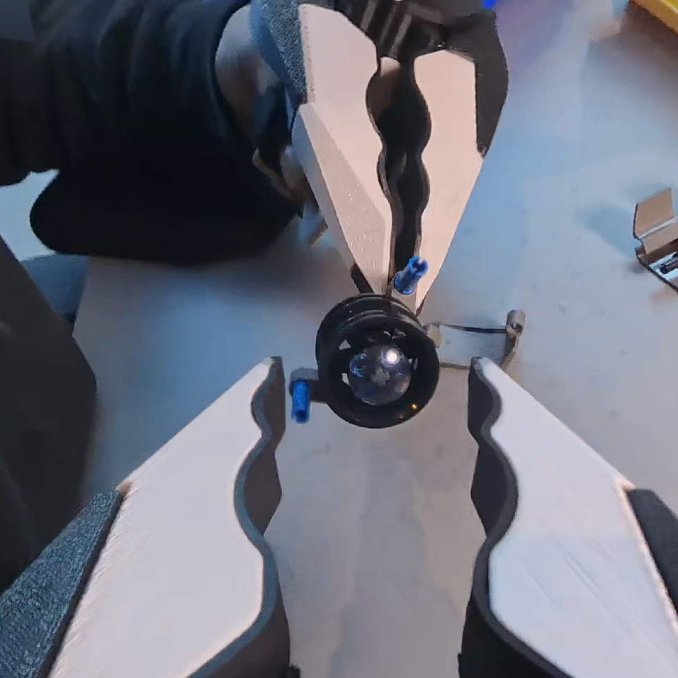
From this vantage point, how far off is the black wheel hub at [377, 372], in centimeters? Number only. 14.3
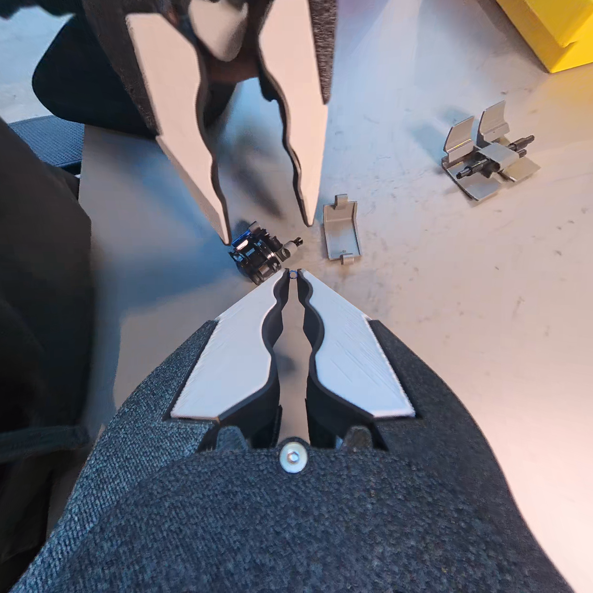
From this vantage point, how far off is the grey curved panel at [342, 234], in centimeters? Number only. 18.3
